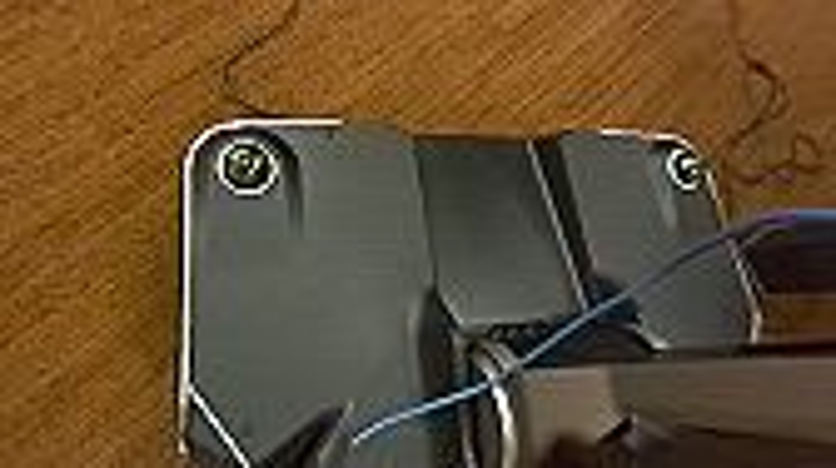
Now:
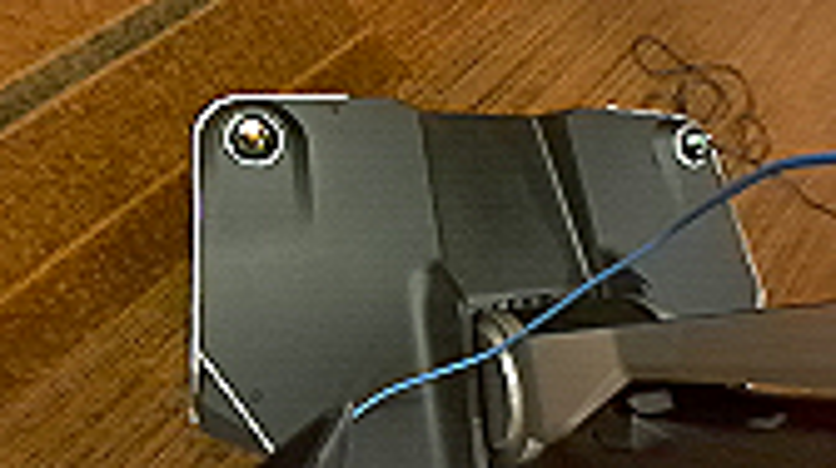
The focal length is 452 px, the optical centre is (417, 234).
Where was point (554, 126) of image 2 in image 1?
[549, 151]
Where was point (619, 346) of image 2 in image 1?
[614, 384]
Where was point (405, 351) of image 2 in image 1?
[396, 380]
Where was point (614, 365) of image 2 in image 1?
[609, 405]
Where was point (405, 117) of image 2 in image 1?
[400, 141]
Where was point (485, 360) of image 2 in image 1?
[476, 396]
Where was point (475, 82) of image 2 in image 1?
[471, 99]
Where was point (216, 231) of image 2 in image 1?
[207, 261]
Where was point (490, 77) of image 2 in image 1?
[486, 93]
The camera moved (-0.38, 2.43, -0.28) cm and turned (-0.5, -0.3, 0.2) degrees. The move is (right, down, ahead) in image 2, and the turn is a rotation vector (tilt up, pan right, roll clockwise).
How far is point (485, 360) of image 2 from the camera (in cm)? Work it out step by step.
Same point in image 1: (476, 396)
Lens distortion: small
Corrected for the turn = (476, 396) rotated by (0.5, 0.3, -0.2) degrees = (479, 391)
Disparity in y = 391 - 360 = 31 px
Pixels from centre = 391 - 234 = 157 px
Depth = (focal length * move down - pixels from centre * move ahead) / disparity = (452 * 2.43 - 157 * (-0.28)) / 31 = (1098.36 - (-43.96)) / 31 = 1142.32 / 31 = 36.8 cm
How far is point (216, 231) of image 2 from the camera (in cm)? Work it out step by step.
Same point in image 1: (207, 261)
Lens distortion: small
Corrected for the turn = (207, 261) rotated by (0.5, 0.3, -0.2) degrees = (210, 258)
Disparity in y = 258 - 231 = 27 px
Pixels from centre = 258 - 234 = 24 px
Depth = (focal length * move down - pixels from centre * move ahead) / disparity = (452 * 2.43 - 24 * (-0.28)) / 27 = (1098.36 - (-6.72)) / 27 = 1105.08 / 27 = 40.9 cm
